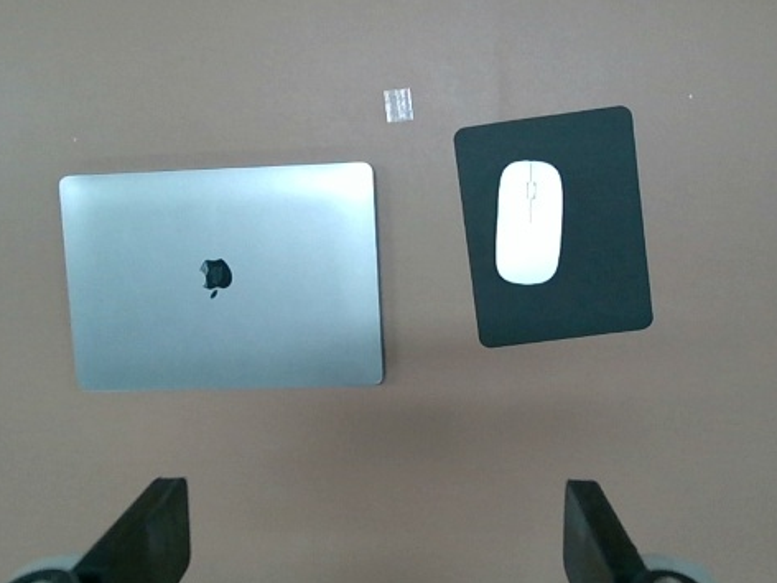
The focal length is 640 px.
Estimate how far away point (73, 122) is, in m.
0.611
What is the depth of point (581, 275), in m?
0.594
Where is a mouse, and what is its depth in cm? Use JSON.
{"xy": [529, 242], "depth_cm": 59.5}
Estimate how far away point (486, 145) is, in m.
0.589
